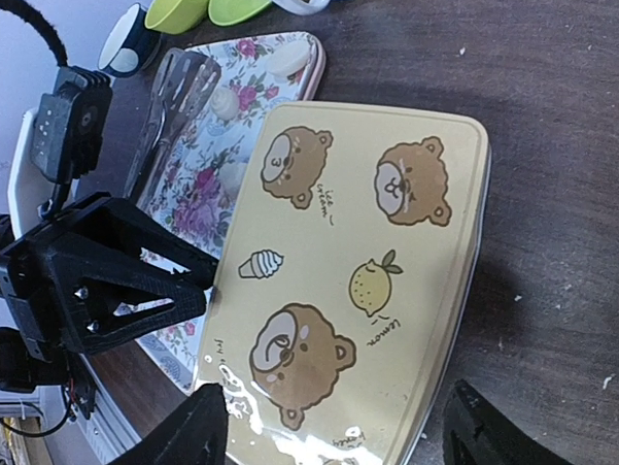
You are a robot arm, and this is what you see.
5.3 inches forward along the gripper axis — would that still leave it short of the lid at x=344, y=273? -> nope
